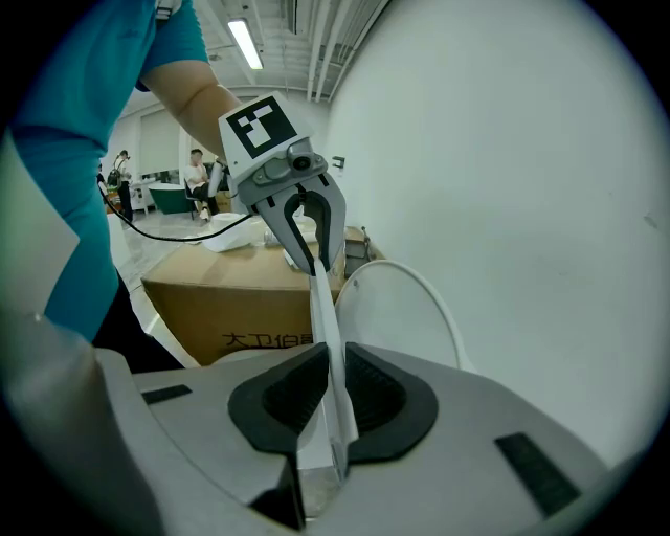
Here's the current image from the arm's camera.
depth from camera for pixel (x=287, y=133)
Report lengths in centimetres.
11.7 centimetres
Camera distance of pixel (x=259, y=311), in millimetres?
395 millimetres
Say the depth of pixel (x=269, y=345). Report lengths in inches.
19.1 inches
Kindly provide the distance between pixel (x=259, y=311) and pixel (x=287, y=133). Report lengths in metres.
0.407 metres
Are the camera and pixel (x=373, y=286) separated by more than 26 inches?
nope
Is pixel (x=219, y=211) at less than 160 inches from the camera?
yep
